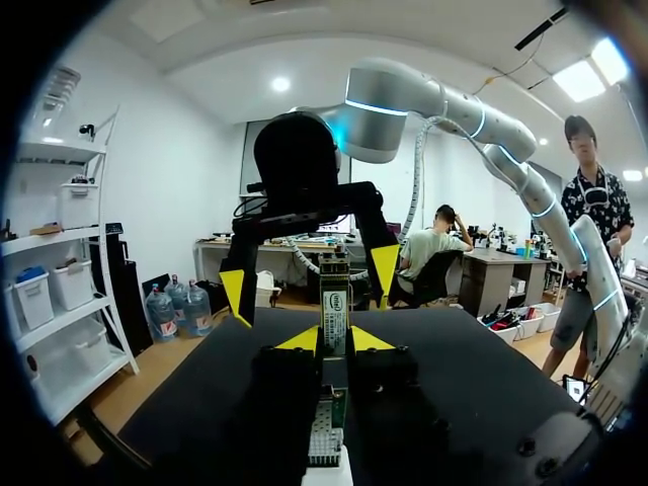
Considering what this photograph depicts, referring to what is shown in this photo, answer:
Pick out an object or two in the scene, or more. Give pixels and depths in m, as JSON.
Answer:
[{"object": "module", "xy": [334, 305], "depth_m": 0.109}]

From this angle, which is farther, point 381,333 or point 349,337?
point 381,333

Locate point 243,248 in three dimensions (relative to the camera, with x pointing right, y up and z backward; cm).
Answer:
(-6.9, -0.1, -15.3)

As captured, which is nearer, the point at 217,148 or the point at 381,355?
the point at 381,355

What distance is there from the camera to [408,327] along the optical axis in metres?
0.48

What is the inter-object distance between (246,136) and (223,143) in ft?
1.44

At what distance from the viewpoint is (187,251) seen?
2.19 meters

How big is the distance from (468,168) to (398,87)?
3.23m

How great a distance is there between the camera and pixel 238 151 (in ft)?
9.67

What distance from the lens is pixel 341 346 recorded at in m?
0.11

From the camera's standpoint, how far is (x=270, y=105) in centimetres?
235.4

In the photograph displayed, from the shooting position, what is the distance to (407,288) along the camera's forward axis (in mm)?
1718

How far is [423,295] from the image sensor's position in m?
1.68

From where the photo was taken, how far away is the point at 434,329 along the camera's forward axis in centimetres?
45.7

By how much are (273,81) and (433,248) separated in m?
2.36

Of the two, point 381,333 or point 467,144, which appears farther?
point 467,144

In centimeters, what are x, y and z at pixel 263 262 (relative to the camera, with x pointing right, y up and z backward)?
(-101.0, -21.8, -294.0)

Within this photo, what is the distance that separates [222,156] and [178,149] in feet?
3.18
